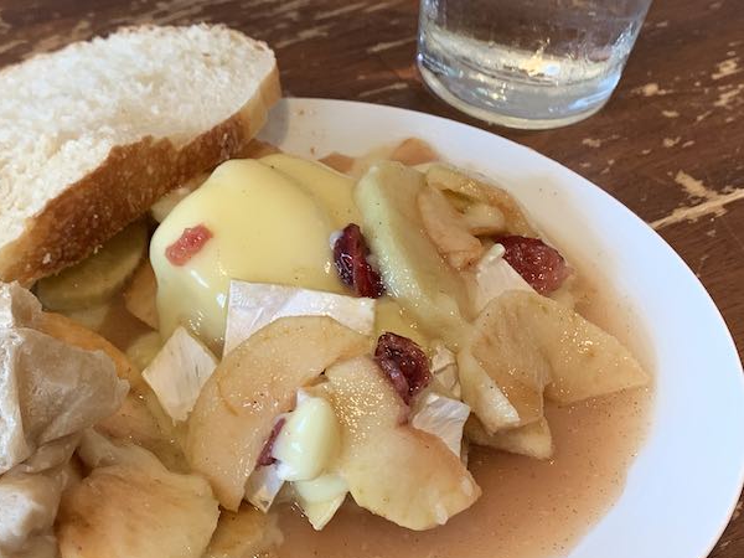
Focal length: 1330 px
Edge to edge, the dried cranberry at (536, 262) spans 1.2 centimetres.
Physically, the dried cranberry at (536, 262) is about 2.3 centimetres in length.
Seen from the camera, the melted brie cheese at (249, 237) lies at a depth of 38.1 centimetres.
The distance from the melted brie cheese at (249, 237) to the cooked apple wedge at (258, 396) is 5.7 centimetres.
Seen from the camera, the cooked apple wedge at (258, 396) lies at a depth of 34.6 centimetres.
From the lens, the dried cranberry at (536, 262) is about 39.4 centimetres away.
Measured end to end, the glass base is approximately 6.4 centimetres.
Between the glass base and the brie cheese wedge at (289, 305), the one that lies farther from the camera is the glass base.
